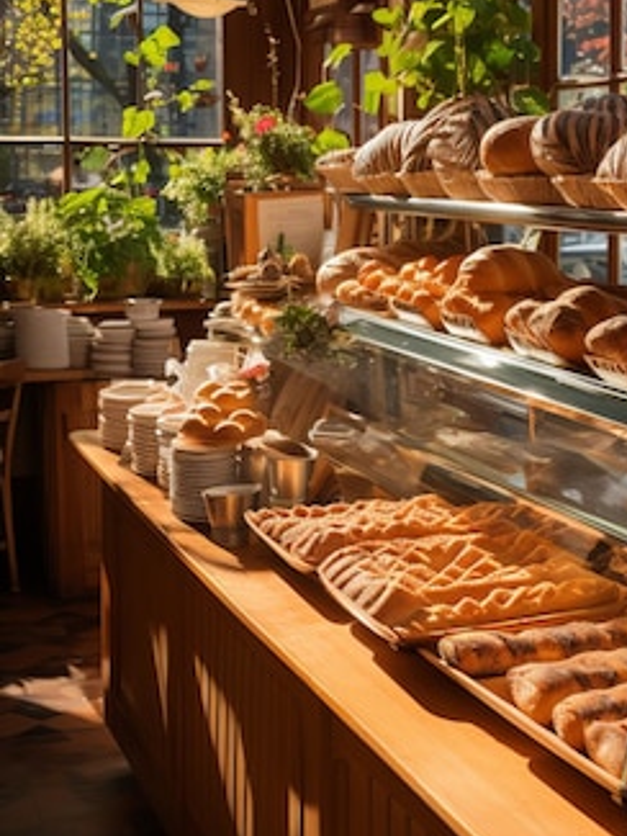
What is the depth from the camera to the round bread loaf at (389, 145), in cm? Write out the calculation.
Edges: (355, 174), (417, 122)
True size across the line of sight ≈ 18.7 cm
Apparent size = √((417 - 355)² + (174 - 122)²) = 81 px
Focal length ≈ 1580 px
Distance from the camera = focal length × true size / apparent size = 1580 × 18.7 / 81 = 364.8 cm
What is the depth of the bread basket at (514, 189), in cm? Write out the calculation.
Edges: (480, 187), (557, 192)
True size across the line of sight ≈ 14.2 cm
Apparent size = √((557 - 480)² + (192 - 187)²) = 77 px
Distance from the camera = focal length × true size / apparent size = 1580 × 14.2 / 77 = 291.4 cm
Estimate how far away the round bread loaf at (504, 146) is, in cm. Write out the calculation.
Edges: (510, 118), (510, 176)
True size across the line of sight ≈ 10.8 cm
Apparent size = 176 - 118 = 58 px
Distance from the camera = focal length × true size / apparent size = 1580 × 10.8 / 58 = 294.2 cm
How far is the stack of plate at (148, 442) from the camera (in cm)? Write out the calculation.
Edges: (167, 399), (137, 475)
True size across the line of sight ≈ 21.9 cm
Apparent size = √((167 - 137)² + (475 - 399)²) = 82 px
Distance from the camera = focal length × true size / apparent size = 1580 × 21.9 / 82 = 422.0 cm
